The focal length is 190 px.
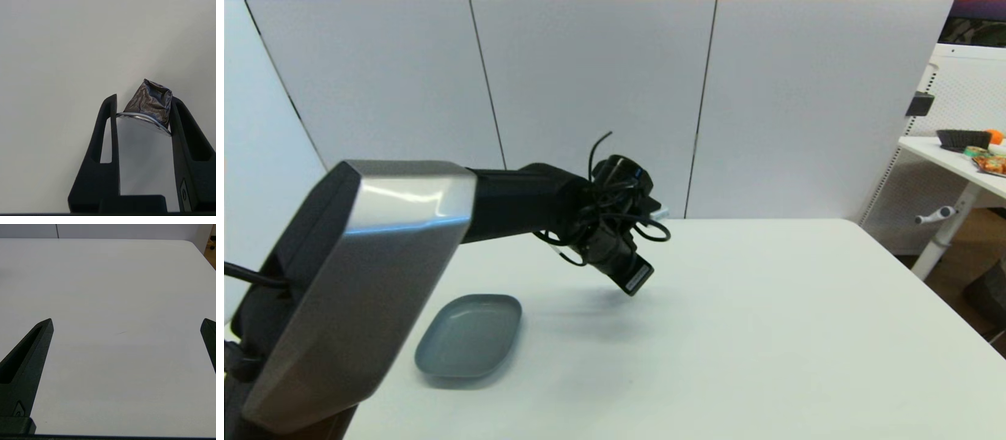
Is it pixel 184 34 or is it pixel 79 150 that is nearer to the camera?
pixel 184 34

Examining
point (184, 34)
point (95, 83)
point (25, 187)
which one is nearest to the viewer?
point (184, 34)

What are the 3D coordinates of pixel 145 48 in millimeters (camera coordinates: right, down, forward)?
(31, -49, 158)

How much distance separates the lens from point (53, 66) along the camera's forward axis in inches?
7.01

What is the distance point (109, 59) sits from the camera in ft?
0.54

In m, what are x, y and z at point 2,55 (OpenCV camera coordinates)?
(-0.096, -0.048, 0.189)

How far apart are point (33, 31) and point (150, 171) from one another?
16.0 cm

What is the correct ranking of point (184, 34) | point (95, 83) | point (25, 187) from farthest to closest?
point (25, 187)
point (95, 83)
point (184, 34)

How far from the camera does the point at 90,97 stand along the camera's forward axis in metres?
0.17

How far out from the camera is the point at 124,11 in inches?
6.26

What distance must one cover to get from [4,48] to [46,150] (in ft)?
0.33

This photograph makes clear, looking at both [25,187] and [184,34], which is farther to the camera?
[25,187]

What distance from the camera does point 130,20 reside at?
6.24 inches

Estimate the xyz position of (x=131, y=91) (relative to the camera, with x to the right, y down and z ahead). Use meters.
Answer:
(0.020, -0.014, 0.164)

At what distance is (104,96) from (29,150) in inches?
3.52

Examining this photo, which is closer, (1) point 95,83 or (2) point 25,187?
(1) point 95,83

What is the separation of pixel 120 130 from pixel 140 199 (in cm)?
11.0

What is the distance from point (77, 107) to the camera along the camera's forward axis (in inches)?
6.95

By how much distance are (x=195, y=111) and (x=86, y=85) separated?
0.313 ft

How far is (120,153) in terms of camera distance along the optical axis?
17.1 centimetres

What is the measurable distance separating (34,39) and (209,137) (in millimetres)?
175

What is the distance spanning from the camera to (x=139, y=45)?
159 mm

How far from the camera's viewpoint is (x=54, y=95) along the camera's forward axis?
0.18 meters
